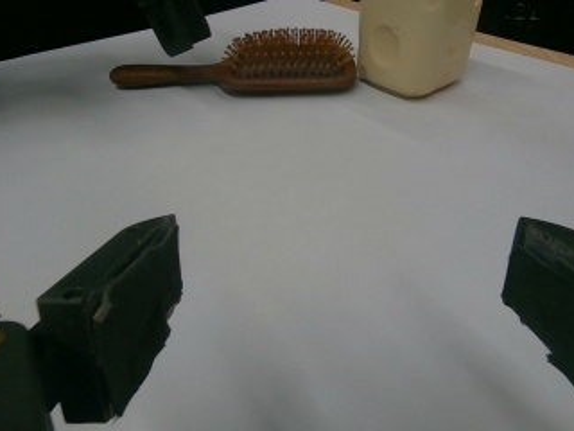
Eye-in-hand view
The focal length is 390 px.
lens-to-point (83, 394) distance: 0.066 meters
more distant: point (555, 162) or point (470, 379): point (555, 162)
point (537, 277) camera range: 0.080 meters
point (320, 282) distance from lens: 0.199 meters
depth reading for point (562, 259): 0.074 meters
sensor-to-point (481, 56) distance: 0.408 meters
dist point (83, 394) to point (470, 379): 0.146 meters
